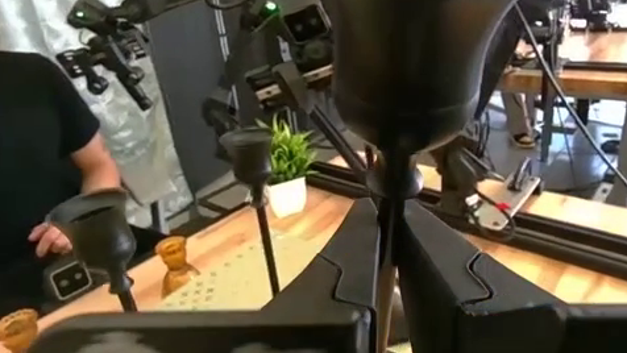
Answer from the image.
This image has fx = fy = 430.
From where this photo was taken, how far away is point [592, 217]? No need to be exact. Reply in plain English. Point [592, 217] sits 65 cm from the camera.
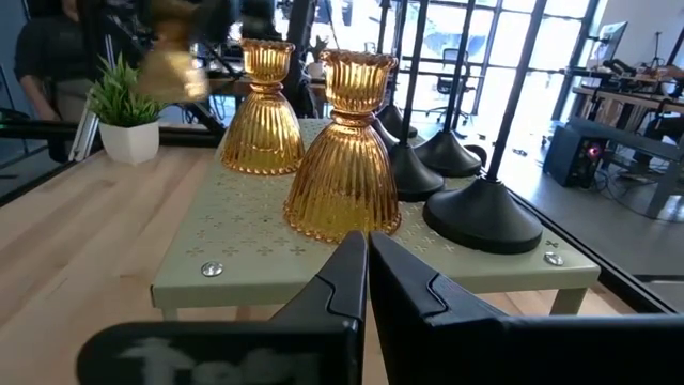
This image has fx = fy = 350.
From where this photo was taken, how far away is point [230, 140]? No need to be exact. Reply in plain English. Point [230, 140] sits 27 cm from the camera.
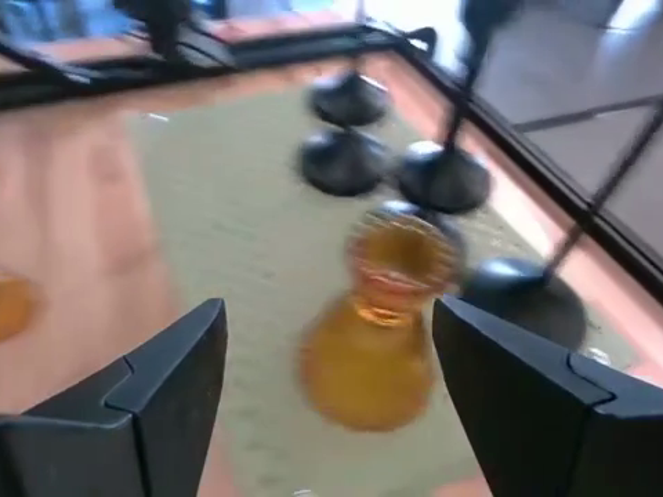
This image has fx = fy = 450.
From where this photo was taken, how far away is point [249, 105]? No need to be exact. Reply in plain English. Point [249, 105] sits 62 cm from the camera.
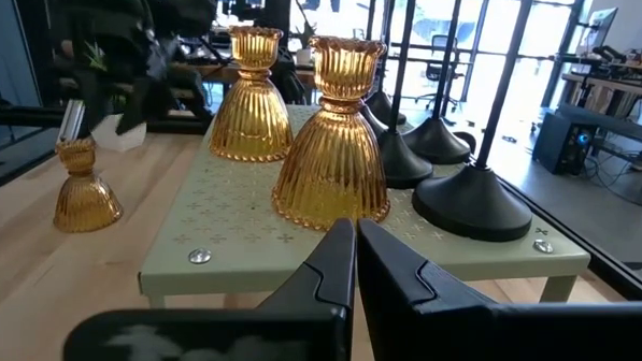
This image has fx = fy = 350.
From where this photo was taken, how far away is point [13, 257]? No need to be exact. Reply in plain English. Point [13, 257] sits 35 cm from the camera.
